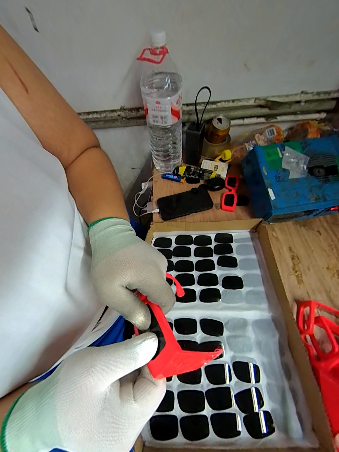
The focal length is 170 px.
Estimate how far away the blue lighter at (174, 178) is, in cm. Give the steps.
Opposite edges: (161, 175), (184, 180)
True span parallel to the image plane ≈ 8.1 cm
Span in pixels = √((184 - 161)² + (180 - 175)²) = 24 px
Distance = focal length × true span / span in pixels = 170 × 8.1 / 24 = 57.4 cm
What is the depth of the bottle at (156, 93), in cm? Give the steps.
Opposite edges: (155, 30), (169, 172)
True span parallel to the image plane ≈ 40.3 cm
Span in pixels = √((169 - 155)² + (172 - 30)²) = 143 px
Distance = focal length × true span / span in pixels = 170 × 40.3 / 143 = 47.9 cm
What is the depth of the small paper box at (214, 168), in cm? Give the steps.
Opposite edges: (202, 160), (227, 172)
True span parallel to the image plane ≈ 9.3 cm
Span in pixels = √((227 - 202)² + (172 - 160)²) = 28 px
Distance = focal length × true span / span in pixels = 170 × 9.3 / 28 = 56.5 cm
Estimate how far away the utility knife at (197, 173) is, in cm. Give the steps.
Opposite edges: (173, 171), (222, 177)
True span parallel to the image plane ≈ 16.7 cm
Span in pixels = √((222 - 173)² + (177 - 171)²) = 49 px
Distance = focal length × true span / span in pixels = 170 × 16.7 / 49 = 57.9 cm
